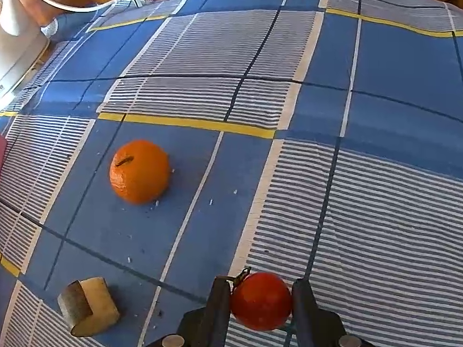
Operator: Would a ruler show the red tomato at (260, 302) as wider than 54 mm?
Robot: No
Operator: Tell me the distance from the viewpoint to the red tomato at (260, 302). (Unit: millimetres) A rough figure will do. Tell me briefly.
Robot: The estimated depth of the red tomato at (260, 302) from the camera is 109 mm.
